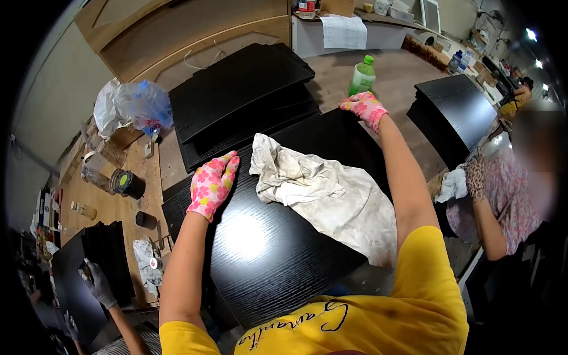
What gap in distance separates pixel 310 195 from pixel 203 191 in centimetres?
19.2

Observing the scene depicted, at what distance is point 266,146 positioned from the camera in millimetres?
329

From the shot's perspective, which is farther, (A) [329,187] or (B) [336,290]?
(B) [336,290]

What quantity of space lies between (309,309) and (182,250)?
0.24 meters

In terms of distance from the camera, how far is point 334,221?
318 mm

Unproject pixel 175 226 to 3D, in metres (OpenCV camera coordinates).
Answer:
(-0.237, 0.103, 0.347)

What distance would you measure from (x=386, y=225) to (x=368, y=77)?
1.588ft

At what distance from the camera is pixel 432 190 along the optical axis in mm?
503

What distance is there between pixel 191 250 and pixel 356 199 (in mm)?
301

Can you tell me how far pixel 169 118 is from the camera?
2.114ft

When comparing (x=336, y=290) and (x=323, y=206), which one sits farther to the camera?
(x=336, y=290)

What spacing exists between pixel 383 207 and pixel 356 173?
8.8 cm

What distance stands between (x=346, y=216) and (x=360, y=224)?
0.04m

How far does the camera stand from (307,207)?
0.33m

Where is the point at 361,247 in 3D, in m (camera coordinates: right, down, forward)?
(0.137, 0.124, 0.293)

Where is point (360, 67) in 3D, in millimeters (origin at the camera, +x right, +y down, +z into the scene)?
(274, -404, 549)

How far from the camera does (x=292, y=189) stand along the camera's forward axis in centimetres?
33.4

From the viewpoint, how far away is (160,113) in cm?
58.0

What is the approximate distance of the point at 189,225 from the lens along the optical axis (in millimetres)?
280

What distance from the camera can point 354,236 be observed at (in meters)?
0.31
